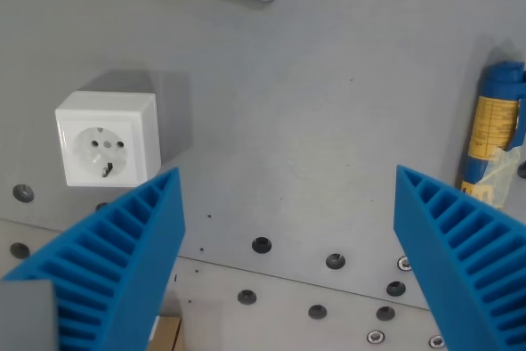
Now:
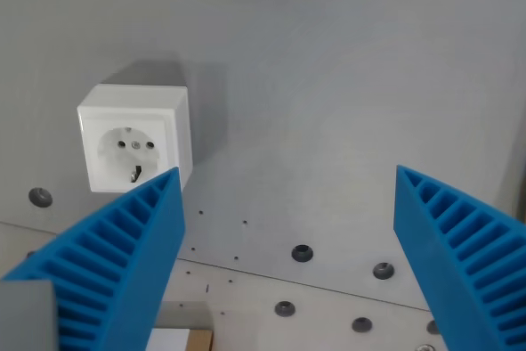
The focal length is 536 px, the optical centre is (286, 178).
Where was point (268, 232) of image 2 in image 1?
[230, 225]
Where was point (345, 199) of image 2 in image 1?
[299, 196]
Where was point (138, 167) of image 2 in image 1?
[109, 164]
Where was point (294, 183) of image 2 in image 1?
[252, 181]
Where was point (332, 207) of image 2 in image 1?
[287, 202]
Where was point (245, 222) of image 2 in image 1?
[209, 216]
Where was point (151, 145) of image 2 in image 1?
[121, 144]
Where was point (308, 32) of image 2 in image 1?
[261, 46]
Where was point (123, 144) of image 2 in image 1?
[96, 143]
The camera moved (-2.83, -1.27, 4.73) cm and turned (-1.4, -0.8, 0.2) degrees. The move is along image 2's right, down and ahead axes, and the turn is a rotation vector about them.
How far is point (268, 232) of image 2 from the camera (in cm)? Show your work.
Same point in image 1: (230, 225)
Lens distortion: small
Without the rotation = (230, 225) rotated by (1.4, 0.8, -0.2) degrees = (238, 212)
Parallax in x = 238 - 268 = -30 px
Pixels from centre = 238 - 286 = -48 px
Depth = (focal length * move right - pixels from centre * move ahead) / parallax = (536 * (-2.83) - (-48) * 4.73) / (-30) = (-1516.88 - (-227.04)) / (-30) = -1289.84 / (-30) = 43.0 cm
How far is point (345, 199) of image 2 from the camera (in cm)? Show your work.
Same point in image 1: (299, 196)
Lens distortion: small
Without the rotation = (299, 196) rotated by (1.4, 0.8, -0.2) degrees = (307, 183)
Parallax in x = 307 - 345 = -38 px
Pixels from centre = 307 - 286 = 21 px
Depth = (focal length * move right - pixels from centre * move ahead) / parallax = (536 * (-2.83) - 21 * 4.73) / (-38) = (-1516.88 - 99.33) / (-38) = -1616.21 / (-38) = 42.5 cm
